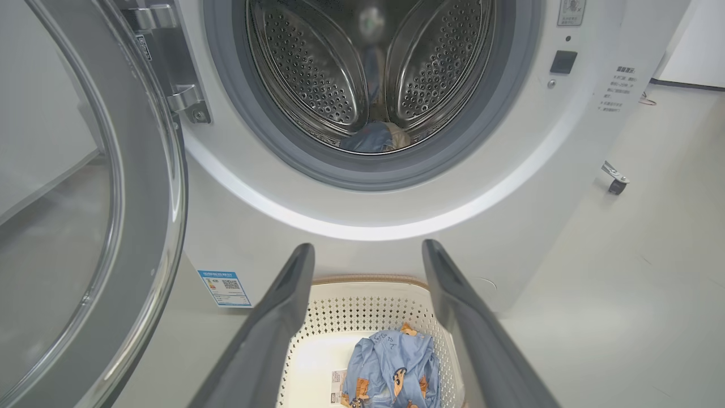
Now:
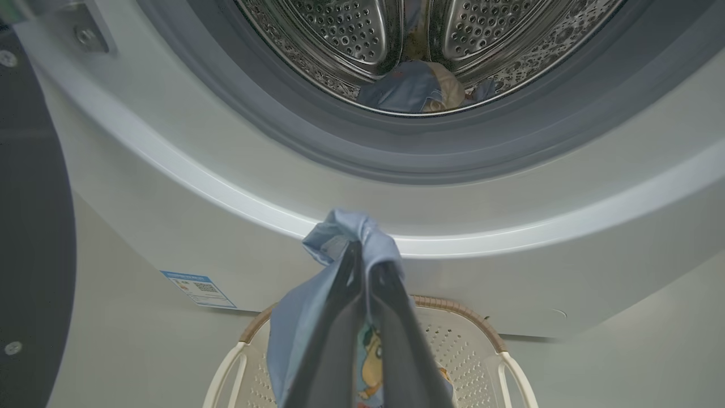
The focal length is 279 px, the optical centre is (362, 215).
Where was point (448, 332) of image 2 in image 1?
[413, 304]
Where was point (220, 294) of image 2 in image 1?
[241, 290]
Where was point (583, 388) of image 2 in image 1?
[530, 357]
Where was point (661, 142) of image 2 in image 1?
[505, 158]
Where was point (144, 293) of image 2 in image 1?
[172, 302]
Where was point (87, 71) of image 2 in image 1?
[192, 132]
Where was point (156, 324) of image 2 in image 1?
[183, 324]
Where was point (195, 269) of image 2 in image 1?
[227, 266]
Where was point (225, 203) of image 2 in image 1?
[260, 208]
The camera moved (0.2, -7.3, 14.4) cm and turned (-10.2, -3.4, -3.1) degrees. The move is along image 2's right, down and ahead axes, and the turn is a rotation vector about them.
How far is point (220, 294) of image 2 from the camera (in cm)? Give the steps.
Match in image 1: (241, 290)
Lens distortion: small
With the camera's turn undone = (241, 290) rotated by (10.2, 3.4, 3.1) degrees = (261, 232)
Shift in y = 232 - 294 = -62 px
Pixels from centre = 232 - 215 = 17 px
Depth = (focal length * move down - pixels from centre * move ahead) / shift = (279 * (-7.3) - 17 * 14.4) / (-62) = (-2036.7 - 244.8) / (-62) = -2281.5 / (-62) = 36.8 cm
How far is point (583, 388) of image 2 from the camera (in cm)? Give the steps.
Match in image 1: (530, 357)
Lens distortion: too large to triangulate
Depth by eye: about 42.6 cm
